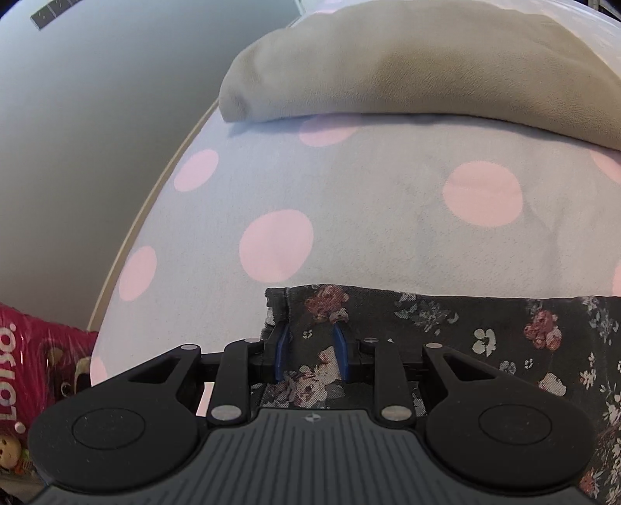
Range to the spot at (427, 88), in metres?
Somewhere near 0.210 m.

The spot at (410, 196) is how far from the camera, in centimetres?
The spot at (410, 196) sits about 22.4 cm away.

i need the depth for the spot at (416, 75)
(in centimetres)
Estimated at 21.1 cm.

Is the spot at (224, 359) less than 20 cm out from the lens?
Yes.

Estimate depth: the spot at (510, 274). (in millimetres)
The camera is 175 mm from the spot at (510, 274).

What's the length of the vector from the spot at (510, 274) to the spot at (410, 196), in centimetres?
approx 10.2 cm

